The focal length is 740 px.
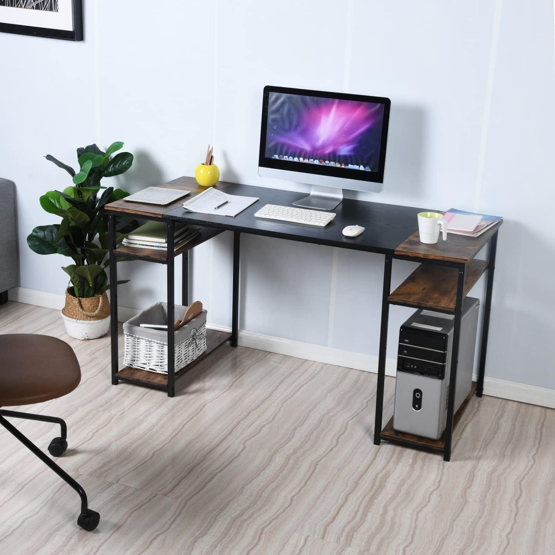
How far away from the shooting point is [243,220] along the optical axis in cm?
271

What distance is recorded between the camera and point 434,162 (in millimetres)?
2928

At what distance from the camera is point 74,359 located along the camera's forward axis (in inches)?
87.7

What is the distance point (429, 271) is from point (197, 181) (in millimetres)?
1076

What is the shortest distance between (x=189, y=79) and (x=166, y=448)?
1.58m

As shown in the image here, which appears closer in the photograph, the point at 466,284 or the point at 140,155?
the point at 466,284

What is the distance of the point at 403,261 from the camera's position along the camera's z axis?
3.08 m

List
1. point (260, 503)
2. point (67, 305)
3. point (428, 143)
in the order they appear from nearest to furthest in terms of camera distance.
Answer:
point (260, 503), point (428, 143), point (67, 305)

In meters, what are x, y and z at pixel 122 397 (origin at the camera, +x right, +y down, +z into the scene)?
(-0.62, 0.48, 2.98)

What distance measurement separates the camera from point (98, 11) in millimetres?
3303

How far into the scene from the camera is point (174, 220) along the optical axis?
2.74 meters

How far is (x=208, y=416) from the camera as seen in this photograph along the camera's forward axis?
2.85 m

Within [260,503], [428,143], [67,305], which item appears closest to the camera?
[260,503]

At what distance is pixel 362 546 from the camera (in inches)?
85.5

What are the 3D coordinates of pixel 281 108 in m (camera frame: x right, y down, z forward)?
(0.01, -0.67, 2.94)

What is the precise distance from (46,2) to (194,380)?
1830mm

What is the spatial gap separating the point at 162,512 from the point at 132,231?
4.04ft

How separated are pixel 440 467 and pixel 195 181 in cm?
159

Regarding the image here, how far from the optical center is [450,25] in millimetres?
2771

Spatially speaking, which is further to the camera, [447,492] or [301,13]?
[301,13]

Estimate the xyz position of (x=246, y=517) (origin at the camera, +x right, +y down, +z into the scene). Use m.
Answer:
(-0.10, 0.74, 2.28)

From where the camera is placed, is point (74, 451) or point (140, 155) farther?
point (140, 155)

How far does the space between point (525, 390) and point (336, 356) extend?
2.64ft
